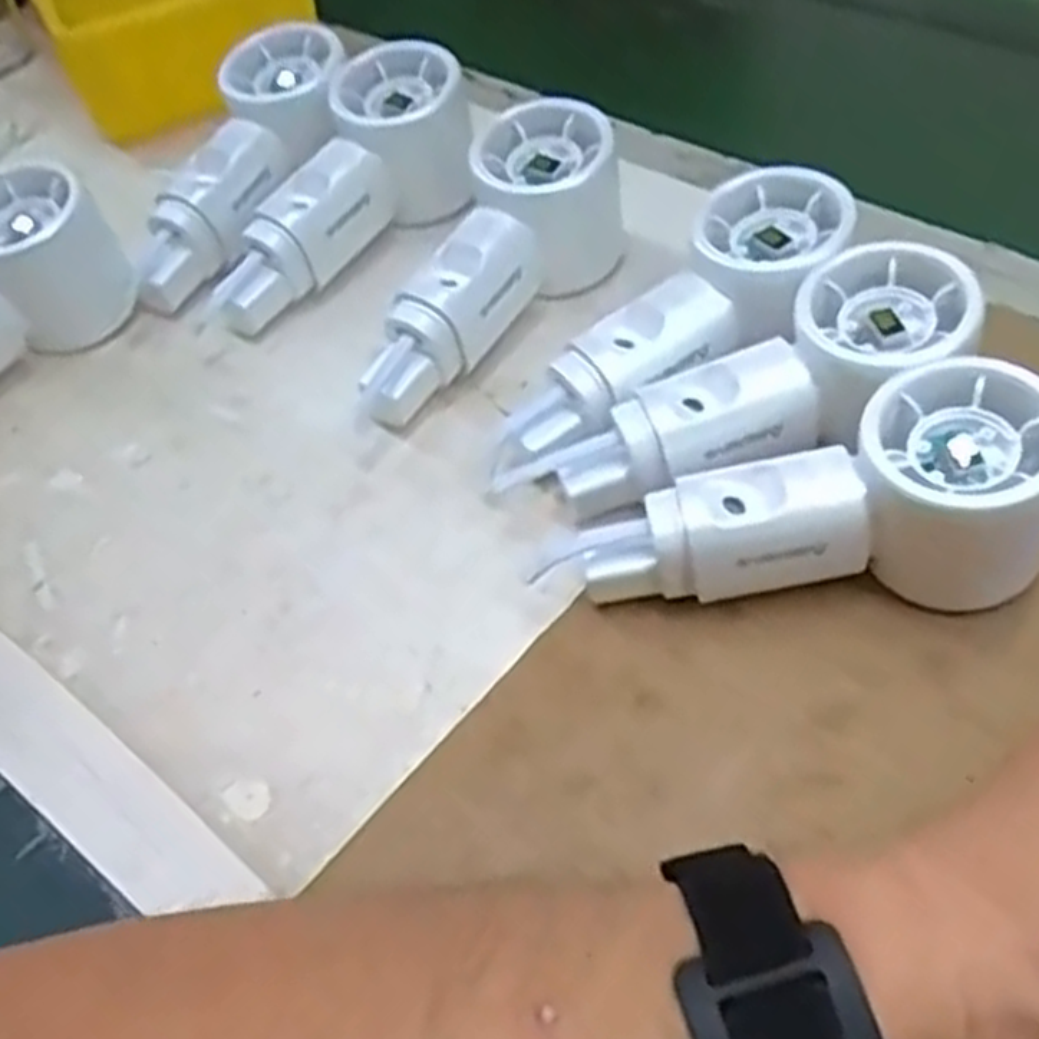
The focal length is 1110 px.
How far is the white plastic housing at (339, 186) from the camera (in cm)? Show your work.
Opposite edges: (213, 294), (471, 136)
True size ≈ 13.3 cm
Apparent size = √((471 − 213)² + (294 − 136)²) = 303 px
Depth = focal length × true size ÷ apparent size = 1110 × 13.3 ÷ 303 = 48.7 cm
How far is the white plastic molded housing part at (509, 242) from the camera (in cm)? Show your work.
Opposite edges: (572, 99), (402, 428)
True size ≈ 14.9 cm
Apparent size = √((572 − 402)² + (428 − 99)²) = 370 px
Depth = focal length × true size ÷ apparent size = 1110 × 14.9 ÷ 370 = 44.7 cm
